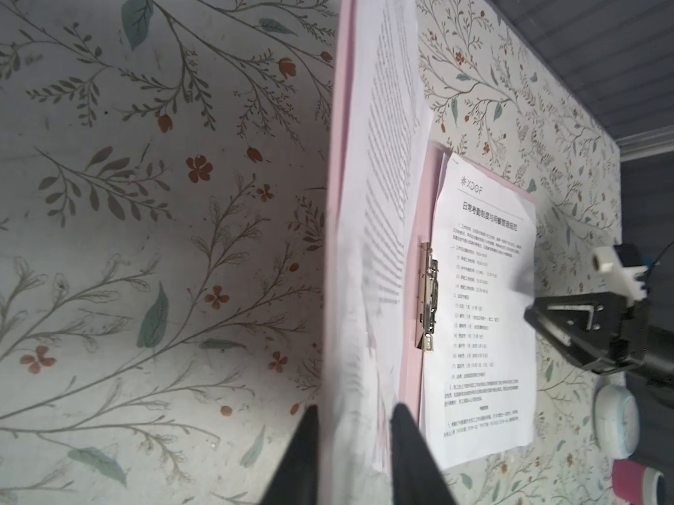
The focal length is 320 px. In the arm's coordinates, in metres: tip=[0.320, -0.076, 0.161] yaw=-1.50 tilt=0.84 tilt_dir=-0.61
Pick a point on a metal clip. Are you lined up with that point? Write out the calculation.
Metal clip: pixel (430, 264)
Where the gripper would land, going straight down: (223, 351)
Gap right in the picture ≈ 0.191 m
Gap up in the picture ≈ 0.060 m
Picture right, in the arm's axes = (cos(yaw), sin(yaw)) = (cos(-1.50), sin(-1.50)) = (0.071, -0.997)
Picture up, in the arm's axes = (-sin(yaw), cos(yaw)) = (0.997, 0.071)
Move = gap right · picture right + gap up · picture up = 0.191 · (0.071, -0.997) + 0.060 · (0.997, 0.071) = (0.073, -0.186) m
Target = tip + move = (0.320, -0.076) + (0.073, -0.186) = (0.393, -0.262) m
Length of the move = √(0.073² + (-0.186)²) = 0.200 m
Lined up (within 0.02 m)? 0.200 ≥ 0.02, so no
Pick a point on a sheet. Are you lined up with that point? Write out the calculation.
Sheet: pixel (478, 371)
Where the gripper would land, going straight down: (223, 351)
Gap right in the picture ≈ 0.276 m
Gap up in the picture ≈ -0.048 m
Picture right, in the arm's axes = (cos(yaw), sin(yaw)) = (cos(-1.50), sin(-1.50)) = (0.071, -0.997)
Picture up, in the arm's axes = (-sin(yaw), cos(yaw)) = (0.997, 0.071)
Move = gap right · picture right + gap up · picture up = 0.276 · (0.071, -0.997) + (-0.048) · (0.997, 0.071) = (-0.028, -0.279) m
Target = tip + move = (0.320, -0.076) + (-0.028, -0.279) = (0.292, -0.355) m
Length of the move = √((-0.028)² + (-0.279)²) = 0.280 m
Lined up (within 0.02 m)? 0.280 ≥ 0.02, so no
